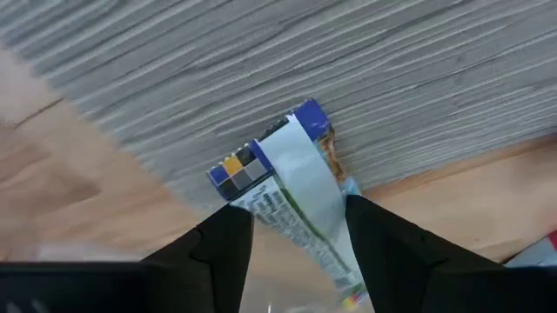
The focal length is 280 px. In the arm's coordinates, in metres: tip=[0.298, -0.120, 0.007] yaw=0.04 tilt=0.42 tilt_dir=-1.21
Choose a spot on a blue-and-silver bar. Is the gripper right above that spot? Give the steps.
Blue-and-silver bar: pixel (287, 186)
Going straight down, the gripper lands at: (306, 207)
Error right in the picture ≈ -0.008 m
Error up in the picture ≈ 0.018 m
Picture right, in the arm's axes = (cos(yaw), sin(yaw)) = (cos(0.04), sin(0.04)) = (0.999, 0.040)
Picture up, in the arm's axes = (-sin(yaw), cos(yaw)) = (-0.040, 0.999)
Move = error right × picture right + error up × picture up = -0.008 × (0.999, 0.040) + 0.018 × (-0.040, 0.999) = (-0.009, 0.018) m
Goal = tip + move = (0.298, -0.120) + (-0.009, 0.018) = (0.289, -0.102) m
Distance to move = √((-0.009)² + 0.018²) = 0.02012 m
Lined up (within 0.02 m)? 0.02012 ≥ 0.02, so no
